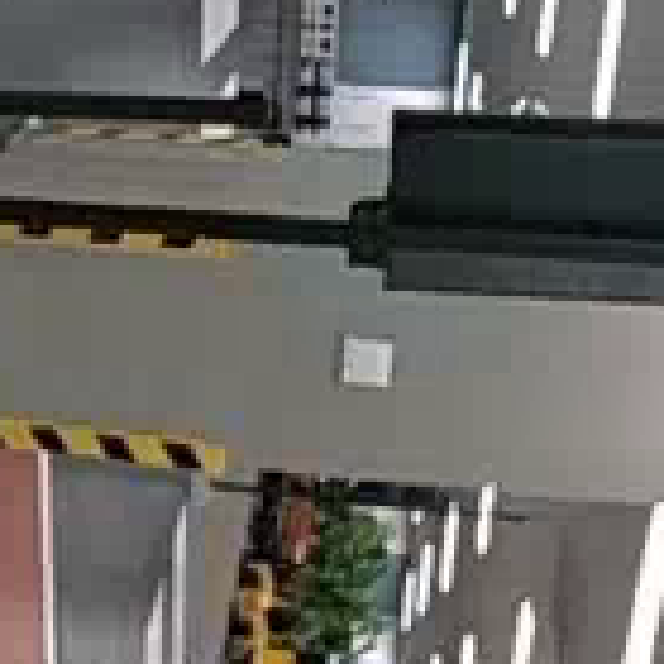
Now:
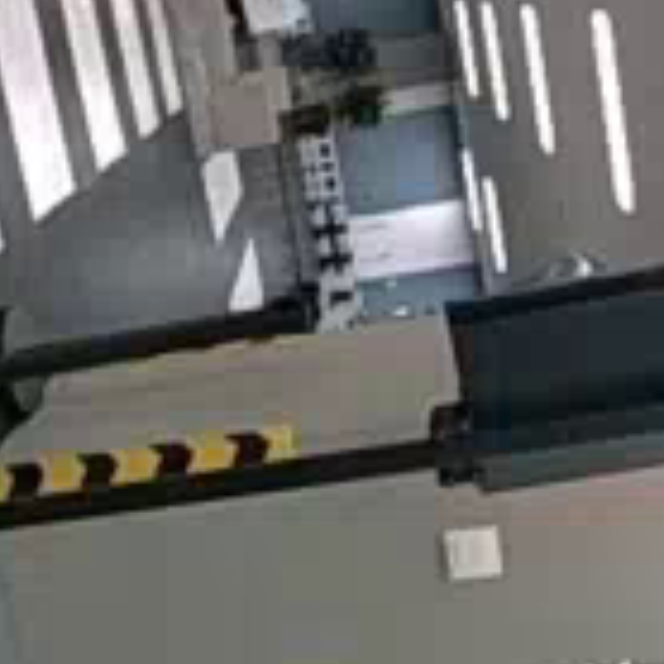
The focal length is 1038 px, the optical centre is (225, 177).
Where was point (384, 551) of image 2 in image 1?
[288, 343]
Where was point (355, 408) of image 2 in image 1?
[293, 212]
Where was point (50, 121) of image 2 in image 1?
out of view
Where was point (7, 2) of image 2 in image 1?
out of view
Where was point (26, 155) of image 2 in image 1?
out of view
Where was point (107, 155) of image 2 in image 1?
out of view
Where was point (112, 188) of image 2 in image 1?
out of view
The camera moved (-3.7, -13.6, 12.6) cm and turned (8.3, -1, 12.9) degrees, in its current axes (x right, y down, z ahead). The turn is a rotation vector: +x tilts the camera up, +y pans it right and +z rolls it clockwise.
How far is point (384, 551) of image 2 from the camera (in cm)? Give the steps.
Same point in image 1: (288, 343)
Lens distortion: small
Without the rotation = (288, 343) rotated by (-8.3, 1, -12.9) degrees = (363, 480)
Shift in y = 480 - 551 = -71 px
Pixels from centre = 480 - 177 = 303 px
Depth = (focal length · move down - pixels from centre · move ahead) / shift = (1038 · (-13.6) - 303 · 12.6) / (-71) = (-14116.8 - 3817.8) / (-71) = -17934.6 / (-71) = 252.6 cm
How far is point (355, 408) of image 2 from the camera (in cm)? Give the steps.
Same point in image 1: (293, 212)
Lens distortion: small
Without the rotation = (293, 212) rotated by (-8.3, 1, -12.9) degrees = (335, 345)
Shift in y = 345 - 408 = -63 px
Pixels from centre = 345 - 177 = 168 px
Depth = (focal length · move down - pixels from centre · move ahead) / shift = (1038 · (-13.6) - 168 · 12.6) / (-63) = (-14116.8 - 2116.8) / (-63) = -16233.6 / (-63) = 257.7 cm
